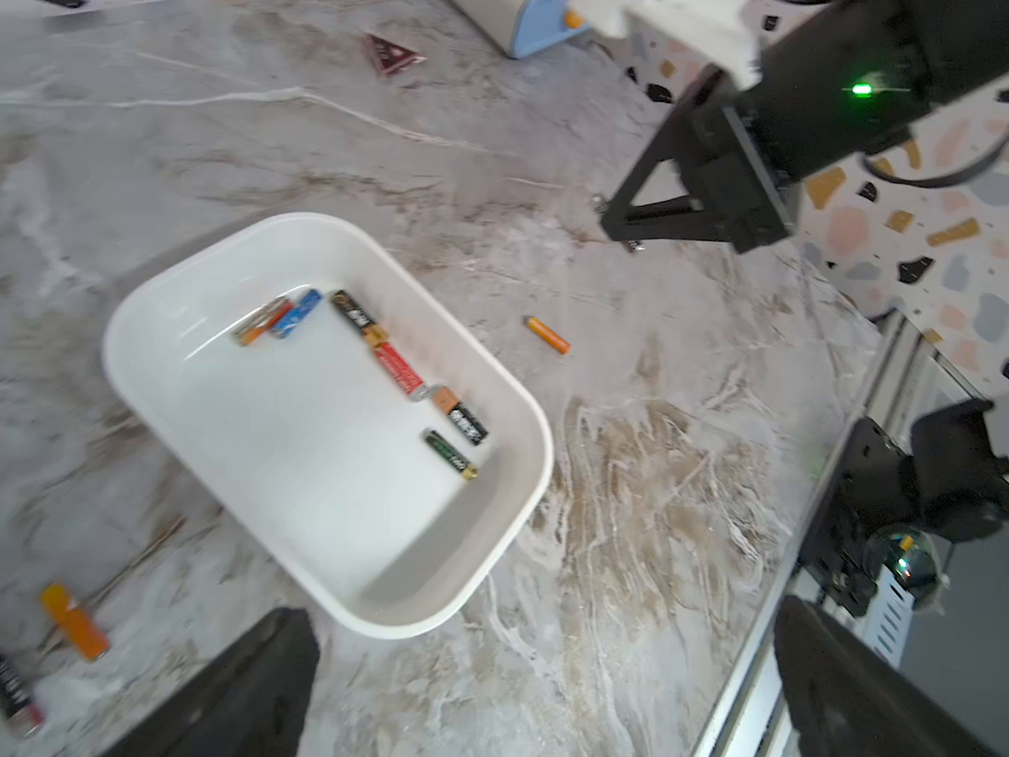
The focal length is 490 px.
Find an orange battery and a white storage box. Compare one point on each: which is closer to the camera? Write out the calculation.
Orange battery: pixel (546, 336), depth ≈ 43.2 cm
White storage box: pixel (158, 307), depth ≈ 28.2 cm
Depths: 28.2 < 43.2
Closer to the camera: white storage box
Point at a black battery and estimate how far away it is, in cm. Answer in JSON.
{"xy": [9, 692], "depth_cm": 22.9}
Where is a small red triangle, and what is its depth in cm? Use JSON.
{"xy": [394, 53], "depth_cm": 51.9}
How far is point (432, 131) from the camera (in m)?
0.494
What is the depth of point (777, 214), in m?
0.207
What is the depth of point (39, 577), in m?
0.255
